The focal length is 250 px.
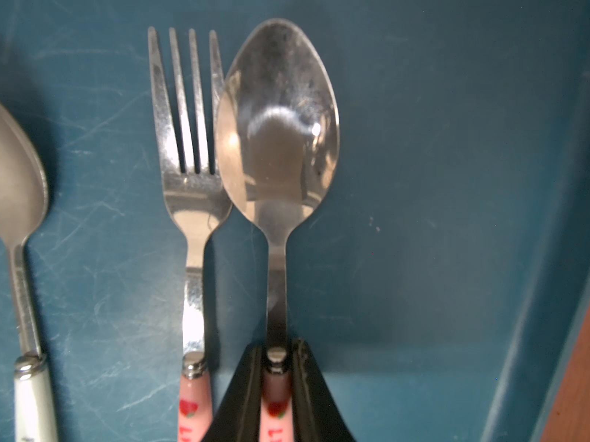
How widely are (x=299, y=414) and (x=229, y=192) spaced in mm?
63

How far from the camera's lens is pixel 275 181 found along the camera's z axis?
0.08 m

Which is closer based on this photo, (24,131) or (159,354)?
(24,131)

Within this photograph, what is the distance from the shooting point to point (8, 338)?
9.0 cm

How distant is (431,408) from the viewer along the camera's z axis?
10.8 centimetres

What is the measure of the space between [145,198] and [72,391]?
0.09 meters

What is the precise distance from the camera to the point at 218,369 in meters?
0.10

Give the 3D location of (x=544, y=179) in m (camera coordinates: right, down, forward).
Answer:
(0.084, -0.013, 0.090)

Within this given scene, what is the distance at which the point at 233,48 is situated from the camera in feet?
0.24

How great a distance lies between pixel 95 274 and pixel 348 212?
9.4 centimetres

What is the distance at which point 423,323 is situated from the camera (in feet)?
0.33

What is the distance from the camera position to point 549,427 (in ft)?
0.38

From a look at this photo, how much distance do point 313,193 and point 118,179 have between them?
2.59 inches

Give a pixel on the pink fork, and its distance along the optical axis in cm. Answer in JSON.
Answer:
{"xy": [189, 183], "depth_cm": 8.1}

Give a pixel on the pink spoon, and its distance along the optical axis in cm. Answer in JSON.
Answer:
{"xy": [277, 126], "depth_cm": 7.3}

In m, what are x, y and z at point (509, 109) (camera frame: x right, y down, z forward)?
(0.069, -0.034, 0.084)

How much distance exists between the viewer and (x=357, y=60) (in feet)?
0.26

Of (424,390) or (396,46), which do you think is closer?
(396,46)

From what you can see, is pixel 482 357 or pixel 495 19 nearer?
pixel 495 19
